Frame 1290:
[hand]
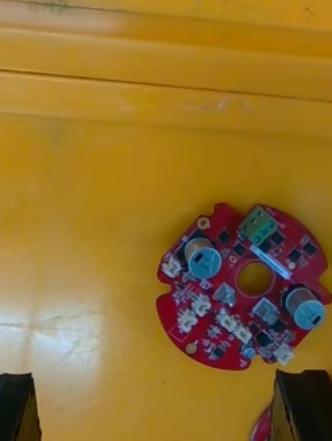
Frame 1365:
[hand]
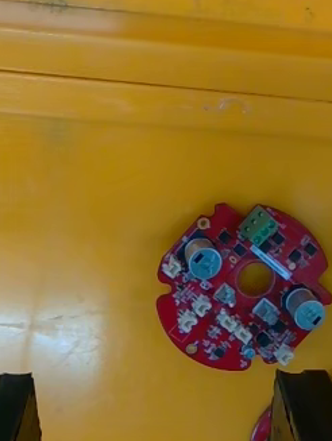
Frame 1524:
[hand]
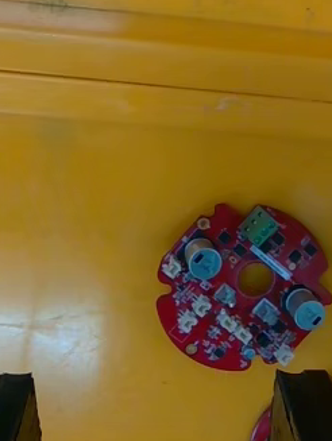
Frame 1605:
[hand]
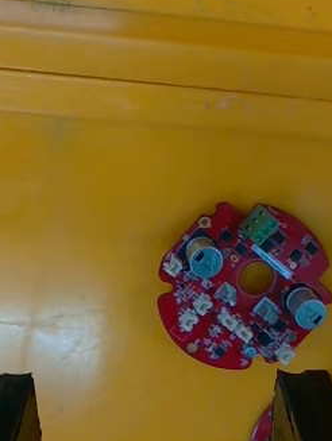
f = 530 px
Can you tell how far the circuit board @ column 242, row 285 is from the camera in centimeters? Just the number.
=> 29
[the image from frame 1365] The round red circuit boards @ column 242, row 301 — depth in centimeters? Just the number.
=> 29
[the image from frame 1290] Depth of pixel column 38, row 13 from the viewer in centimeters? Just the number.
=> 22
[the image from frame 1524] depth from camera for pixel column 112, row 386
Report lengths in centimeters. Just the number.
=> 32
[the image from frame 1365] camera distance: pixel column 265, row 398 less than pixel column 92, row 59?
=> Nope.
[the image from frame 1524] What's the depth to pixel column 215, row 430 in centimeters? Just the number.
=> 34
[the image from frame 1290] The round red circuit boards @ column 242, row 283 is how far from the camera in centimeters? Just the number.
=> 29
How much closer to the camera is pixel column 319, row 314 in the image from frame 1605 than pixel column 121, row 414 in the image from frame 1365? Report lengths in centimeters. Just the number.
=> 5
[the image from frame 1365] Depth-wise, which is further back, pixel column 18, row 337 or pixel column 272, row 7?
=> pixel column 18, row 337
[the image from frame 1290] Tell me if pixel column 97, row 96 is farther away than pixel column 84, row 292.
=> Nope.
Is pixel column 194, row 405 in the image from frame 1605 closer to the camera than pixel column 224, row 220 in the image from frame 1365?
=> Nope.
